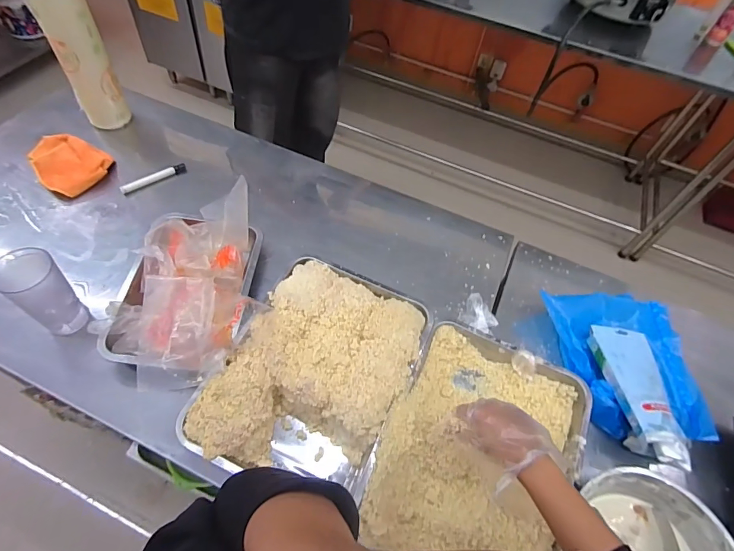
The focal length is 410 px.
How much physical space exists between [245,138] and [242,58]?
40.4cm

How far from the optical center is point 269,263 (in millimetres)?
834

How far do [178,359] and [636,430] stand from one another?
2.276 feet

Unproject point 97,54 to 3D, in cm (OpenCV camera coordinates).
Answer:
(-57.1, -46.8, 86.9)

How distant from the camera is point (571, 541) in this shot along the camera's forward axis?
42.5 centimetres

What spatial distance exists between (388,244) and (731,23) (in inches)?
67.43

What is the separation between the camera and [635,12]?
5.043 feet

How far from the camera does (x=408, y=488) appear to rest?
592 millimetres

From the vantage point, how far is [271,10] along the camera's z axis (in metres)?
1.142

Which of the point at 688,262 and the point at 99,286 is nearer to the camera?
the point at 99,286

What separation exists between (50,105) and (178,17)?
137.4 cm

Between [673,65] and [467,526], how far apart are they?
6.581 feet

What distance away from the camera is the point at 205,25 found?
2048 mm

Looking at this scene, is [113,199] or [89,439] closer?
[113,199]

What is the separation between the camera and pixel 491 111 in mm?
2551

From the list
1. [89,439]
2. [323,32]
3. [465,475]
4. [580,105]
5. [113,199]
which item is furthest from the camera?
[580,105]

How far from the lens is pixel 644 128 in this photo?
7.284 ft

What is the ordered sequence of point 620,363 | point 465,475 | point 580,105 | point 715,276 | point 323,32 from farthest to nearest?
1. point 580,105
2. point 715,276
3. point 323,32
4. point 620,363
5. point 465,475

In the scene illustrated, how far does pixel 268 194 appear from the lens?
3.118 feet

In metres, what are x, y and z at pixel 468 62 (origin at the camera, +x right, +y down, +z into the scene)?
(0.591, -1.243, 2.445)

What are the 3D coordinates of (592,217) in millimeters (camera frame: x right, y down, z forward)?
(1201, -310, 2238)

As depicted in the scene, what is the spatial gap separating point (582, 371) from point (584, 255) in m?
1.818

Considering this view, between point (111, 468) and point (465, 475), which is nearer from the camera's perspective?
point (465, 475)
